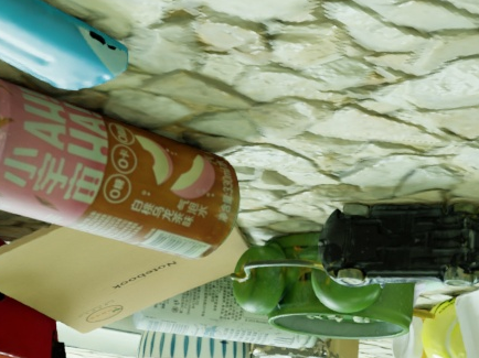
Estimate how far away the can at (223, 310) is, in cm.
80.9
